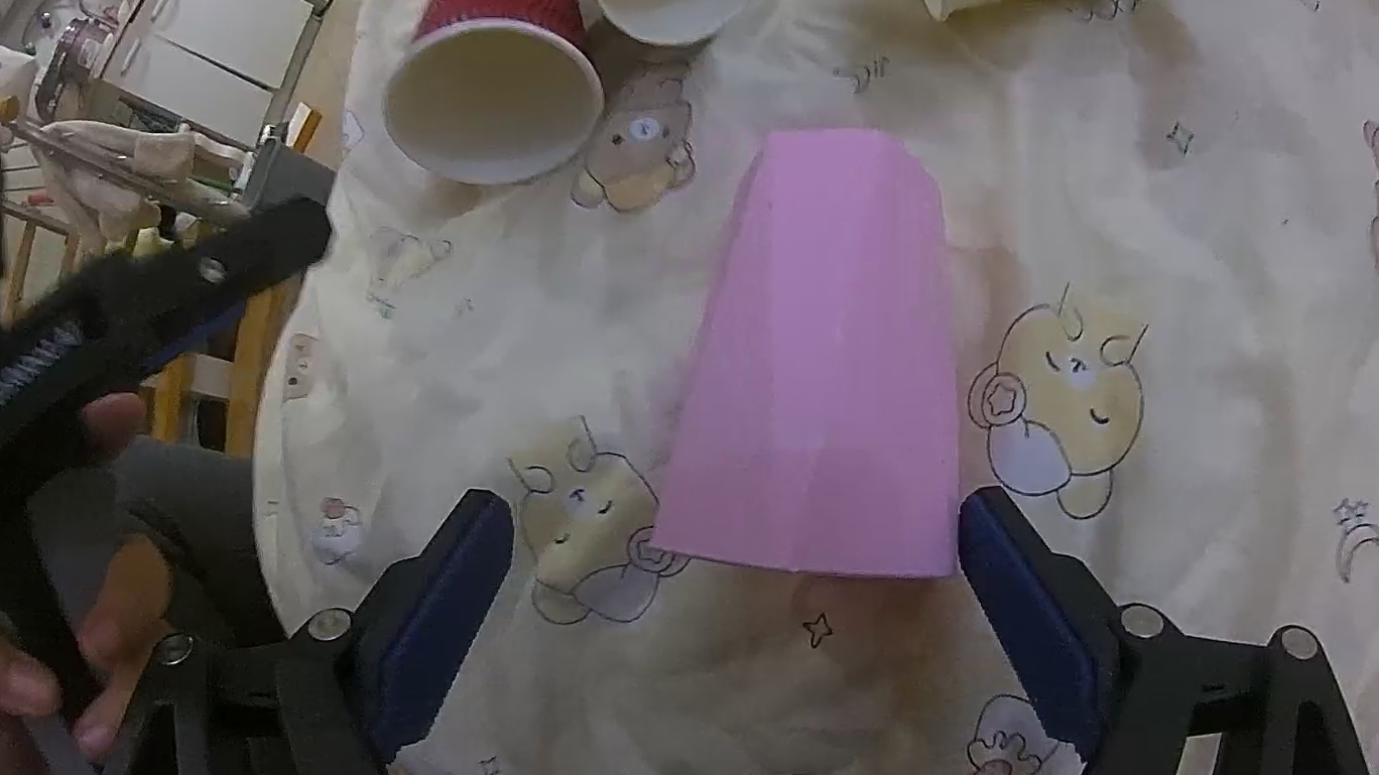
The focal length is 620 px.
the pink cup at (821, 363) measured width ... 0.054 metres
